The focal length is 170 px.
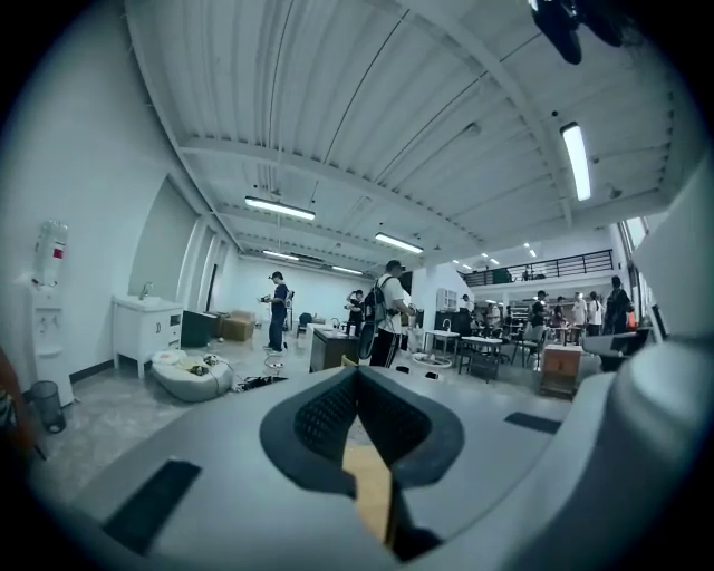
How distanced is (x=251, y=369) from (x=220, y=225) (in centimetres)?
358.1

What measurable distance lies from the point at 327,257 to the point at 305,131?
12.979 ft

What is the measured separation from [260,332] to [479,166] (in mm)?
6357

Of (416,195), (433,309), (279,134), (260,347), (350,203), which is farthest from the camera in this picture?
(433,309)

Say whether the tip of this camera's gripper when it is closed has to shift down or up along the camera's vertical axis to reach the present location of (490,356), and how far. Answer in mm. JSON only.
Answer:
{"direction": "down", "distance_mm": 1451}

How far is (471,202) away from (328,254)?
4125mm

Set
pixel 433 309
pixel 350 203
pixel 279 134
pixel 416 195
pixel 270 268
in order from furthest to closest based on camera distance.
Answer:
pixel 270 268, pixel 433 309, pixel 350 203, pixel 416 195, pixel 279 134

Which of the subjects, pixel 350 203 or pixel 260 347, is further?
pixel 260 347

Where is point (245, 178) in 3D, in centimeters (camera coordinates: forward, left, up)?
(215.1, 176.4, 168.1)

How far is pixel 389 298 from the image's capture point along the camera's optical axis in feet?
6.311

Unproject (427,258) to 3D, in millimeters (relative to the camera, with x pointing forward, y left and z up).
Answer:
(4710, -2133, 745)

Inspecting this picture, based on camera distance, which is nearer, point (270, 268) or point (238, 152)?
point (238, 152)

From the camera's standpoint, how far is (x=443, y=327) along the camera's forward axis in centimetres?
386.0

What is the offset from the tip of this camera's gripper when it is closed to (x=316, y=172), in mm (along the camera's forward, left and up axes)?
(1720, 497, 1434)

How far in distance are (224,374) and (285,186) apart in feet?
9.101

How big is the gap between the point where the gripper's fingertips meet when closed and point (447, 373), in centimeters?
393.6

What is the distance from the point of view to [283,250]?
16.017 ft

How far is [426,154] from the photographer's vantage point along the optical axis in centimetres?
154.8

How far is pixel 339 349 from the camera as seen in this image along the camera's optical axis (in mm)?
1961

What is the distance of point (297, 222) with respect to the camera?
11.738 feet

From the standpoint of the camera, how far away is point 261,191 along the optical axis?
2.487 m

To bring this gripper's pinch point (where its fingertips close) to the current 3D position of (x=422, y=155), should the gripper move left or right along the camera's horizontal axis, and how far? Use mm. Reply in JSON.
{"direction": "right", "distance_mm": 756}

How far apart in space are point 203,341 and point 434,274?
5757 mm

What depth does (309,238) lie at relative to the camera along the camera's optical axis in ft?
14.400

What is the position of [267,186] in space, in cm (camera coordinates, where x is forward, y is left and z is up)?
(237.1, 147.1, 160.7)

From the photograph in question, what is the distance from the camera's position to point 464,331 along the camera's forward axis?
3.758m

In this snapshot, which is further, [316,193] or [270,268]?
[270,268]
